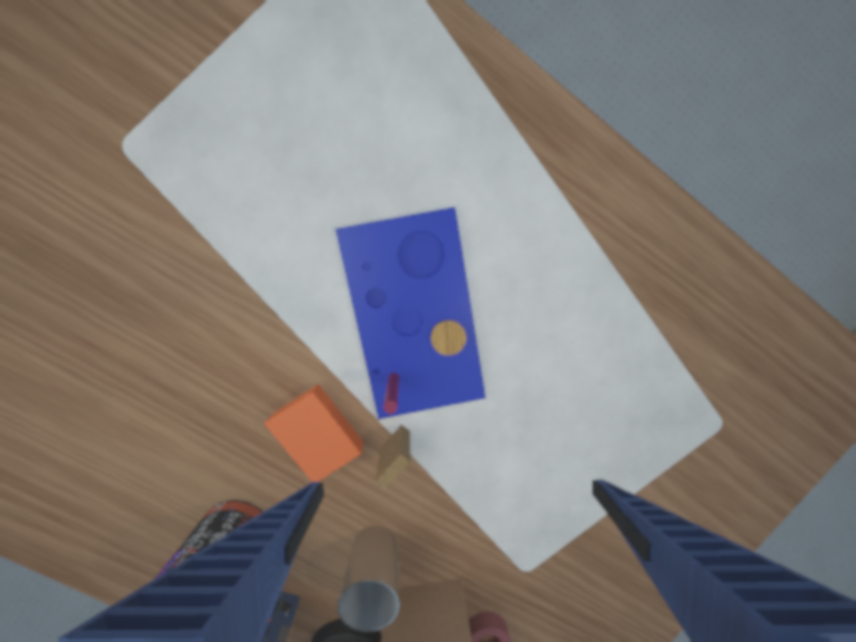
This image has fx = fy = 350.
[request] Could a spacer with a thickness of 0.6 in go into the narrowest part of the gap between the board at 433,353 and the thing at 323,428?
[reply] Yes
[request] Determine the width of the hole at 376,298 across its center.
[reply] 0.8 in
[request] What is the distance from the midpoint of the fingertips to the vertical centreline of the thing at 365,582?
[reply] 9.4 in
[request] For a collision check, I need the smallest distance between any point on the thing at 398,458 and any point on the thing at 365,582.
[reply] 3.3 in
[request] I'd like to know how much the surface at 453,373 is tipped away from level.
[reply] 0 degrees
